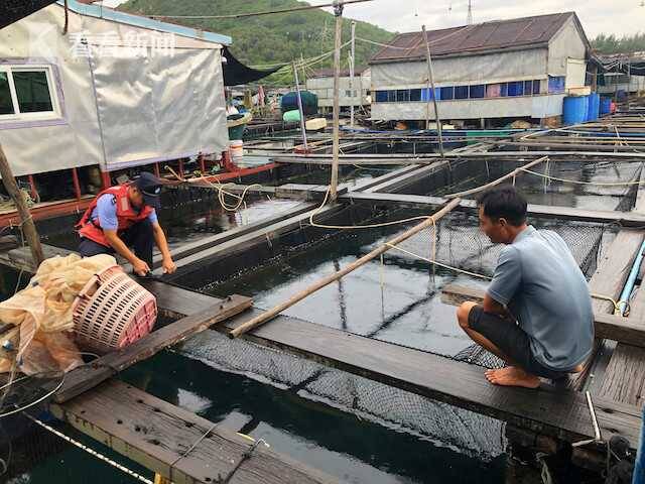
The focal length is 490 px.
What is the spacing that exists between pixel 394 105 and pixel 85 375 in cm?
2146

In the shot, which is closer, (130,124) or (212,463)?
(212,463)

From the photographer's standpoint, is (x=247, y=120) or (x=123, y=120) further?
(x=247, y=120)

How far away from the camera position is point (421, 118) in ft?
73.2

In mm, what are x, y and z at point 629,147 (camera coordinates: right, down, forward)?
(6876, -2111, 11016)

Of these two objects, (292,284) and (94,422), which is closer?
(94,422)

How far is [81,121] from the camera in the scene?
8.91 m

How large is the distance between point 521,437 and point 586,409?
395 millimetres

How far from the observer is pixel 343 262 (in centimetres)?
775

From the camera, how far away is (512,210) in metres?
2.88

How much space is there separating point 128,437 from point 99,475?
1228 millimetres

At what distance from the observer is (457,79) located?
21344 millimetres

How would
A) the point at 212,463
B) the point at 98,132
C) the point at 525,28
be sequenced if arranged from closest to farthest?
1. the point at 212,463
2. the point at 98,132
3. the point at 525,28

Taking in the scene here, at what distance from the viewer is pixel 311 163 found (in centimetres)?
1290

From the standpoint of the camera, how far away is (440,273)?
717 cm

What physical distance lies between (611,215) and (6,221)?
8832 millimetres

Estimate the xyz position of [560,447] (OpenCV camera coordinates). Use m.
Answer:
(1.35, 1.17, 2.79)

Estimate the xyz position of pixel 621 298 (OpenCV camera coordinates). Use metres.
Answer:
(2.70, 0.51, 4.45)

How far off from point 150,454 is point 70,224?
7192 mm

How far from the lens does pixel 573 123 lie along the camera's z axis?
21.2 meters

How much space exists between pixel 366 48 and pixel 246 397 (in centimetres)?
6146

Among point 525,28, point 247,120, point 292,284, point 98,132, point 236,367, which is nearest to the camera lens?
point 236,367

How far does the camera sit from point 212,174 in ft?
37.6
